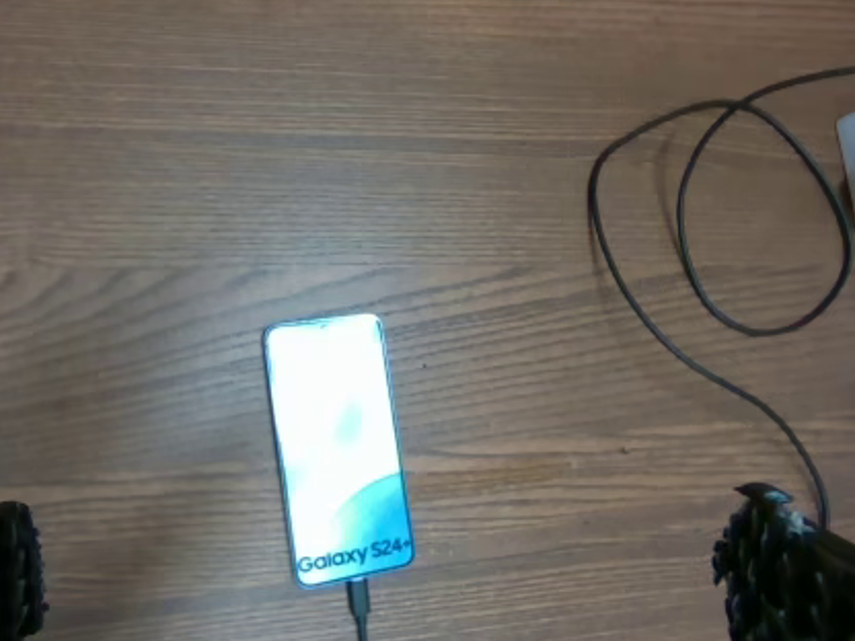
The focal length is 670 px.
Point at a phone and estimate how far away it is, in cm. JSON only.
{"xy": [327, 366], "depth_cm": 41.6}
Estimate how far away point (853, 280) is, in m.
0.549
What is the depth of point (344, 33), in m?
0.466
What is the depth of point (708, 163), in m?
0.530
